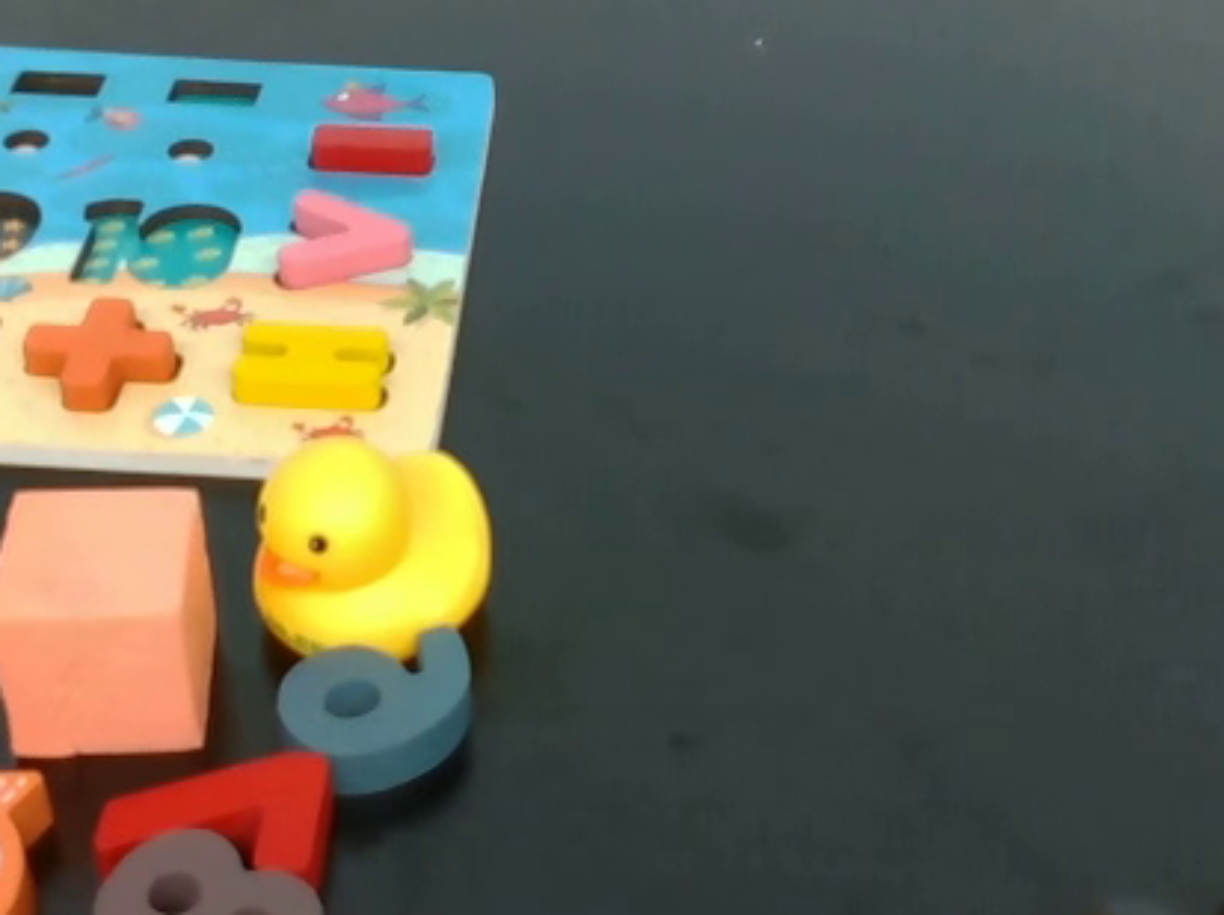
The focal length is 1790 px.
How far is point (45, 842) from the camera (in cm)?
26.7
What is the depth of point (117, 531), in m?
0.276
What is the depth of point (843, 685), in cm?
29.2
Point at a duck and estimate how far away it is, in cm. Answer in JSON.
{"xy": [368, 549], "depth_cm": 27.6}
